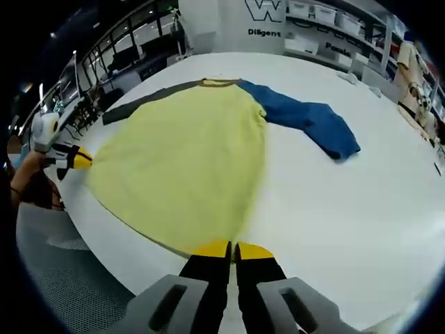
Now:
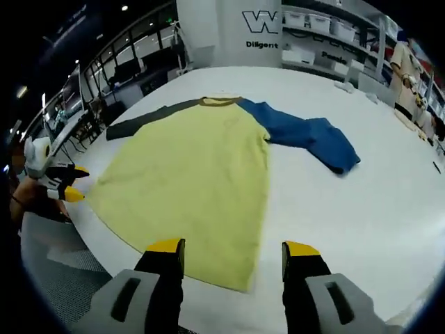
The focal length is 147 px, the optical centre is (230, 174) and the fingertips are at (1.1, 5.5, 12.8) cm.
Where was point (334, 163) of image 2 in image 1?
[331, 147]
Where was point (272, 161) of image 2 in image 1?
[269, 141]
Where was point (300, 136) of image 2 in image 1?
[298, 117]
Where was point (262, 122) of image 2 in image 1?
[260, 102]
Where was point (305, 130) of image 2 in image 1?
[303, 112]
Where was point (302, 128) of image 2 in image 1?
[300, 109]
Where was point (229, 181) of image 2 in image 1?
[224, 159]
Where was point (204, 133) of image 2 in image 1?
[201, 112]
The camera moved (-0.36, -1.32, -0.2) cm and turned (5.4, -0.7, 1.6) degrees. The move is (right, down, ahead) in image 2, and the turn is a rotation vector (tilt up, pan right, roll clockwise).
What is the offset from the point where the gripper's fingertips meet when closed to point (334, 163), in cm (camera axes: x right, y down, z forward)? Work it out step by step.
In image 1: (331, 147)
Lens distortion: too large to triangulate
Estimated depth: about 21.4 cm
Right of the camera: about 18.6 cm
Down from the camera: about -2.0 cm
Offset = (right, down, depth) - fingertips = (18.6, -2.0, 21.4) - (1.1, 5.5, 12.8) = (17.5, -7.5, 8.6) cm
If I closed now, would that point be between the fingertips? no
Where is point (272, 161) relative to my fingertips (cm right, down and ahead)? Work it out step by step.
In image 1: (269, 141)
Lens distortion: small
Corrected for the turn = (269, 141) rotated by (-5.4, 0.7, -1.6) degrees = (270, 154)
Parallax in y = 154 - 161 = -7 px, too small to triangulate
Estimated depth: about 23.6 cm
Right of the camera: about 7.0 cm
Down from the camera: about -2.1 cm
Offset = (right, down, depth) - fingertips = (7.0, -2.1, 23.6) - (1.1, 5.5, 12.8) = (5.9, -7.6, 10.8) cm
If I closed now, would that point be between the fingertips? no
